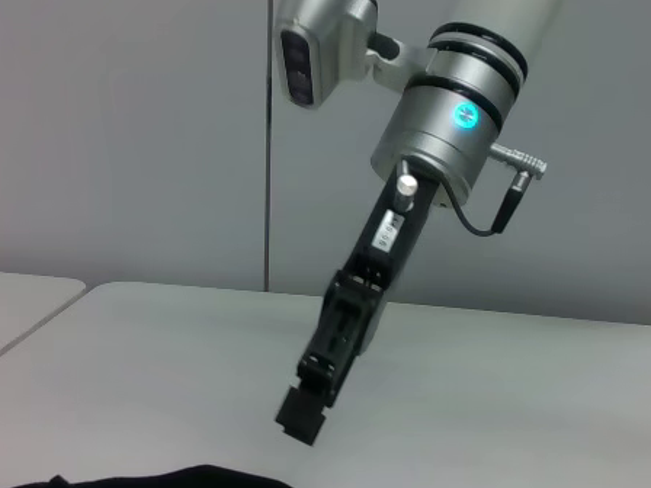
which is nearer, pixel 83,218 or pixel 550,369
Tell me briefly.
I'd say pixel 550,369.
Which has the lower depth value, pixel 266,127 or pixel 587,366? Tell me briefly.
The nearer one is pixel 587,366.
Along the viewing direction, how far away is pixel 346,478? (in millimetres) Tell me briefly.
507mm.
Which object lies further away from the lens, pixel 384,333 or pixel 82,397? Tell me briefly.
That's pixel 384,333.
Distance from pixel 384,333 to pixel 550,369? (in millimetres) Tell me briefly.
I'd say 135mm.
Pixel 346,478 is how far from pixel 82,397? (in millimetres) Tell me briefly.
It comes to 197mm.
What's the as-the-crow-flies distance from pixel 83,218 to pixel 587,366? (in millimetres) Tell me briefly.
Best guess: 468mm.
